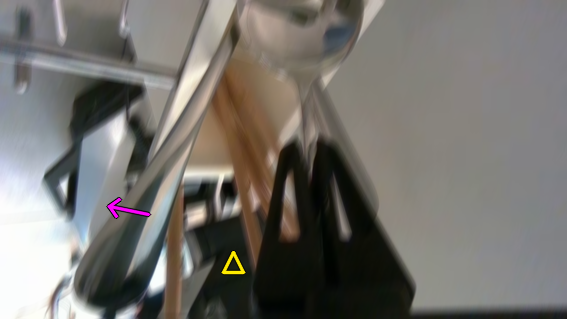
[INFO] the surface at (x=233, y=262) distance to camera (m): 0.438
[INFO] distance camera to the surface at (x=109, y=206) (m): 0.637
